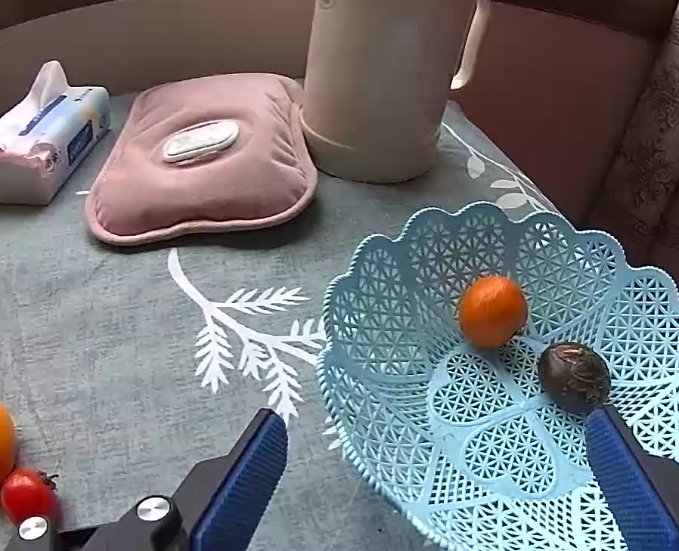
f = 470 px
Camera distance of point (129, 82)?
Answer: About 51.2cm from the camera.
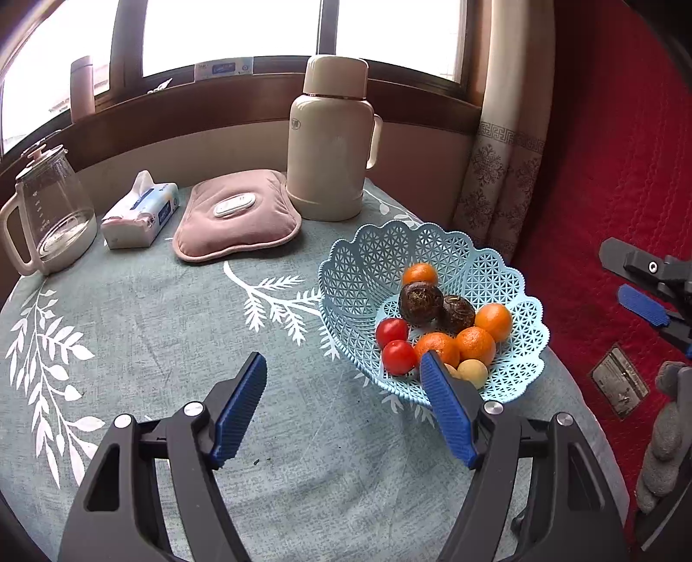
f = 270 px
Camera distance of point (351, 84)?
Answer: About 28.1cm from the camera.
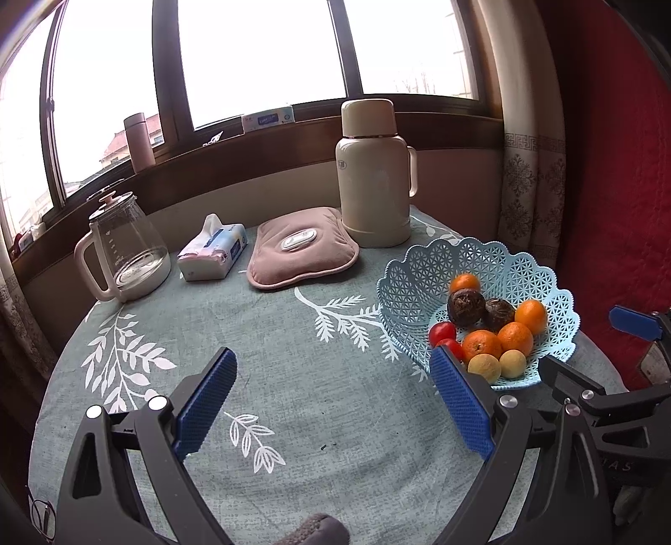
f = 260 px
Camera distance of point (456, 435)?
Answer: About 16.1cm from the camera.
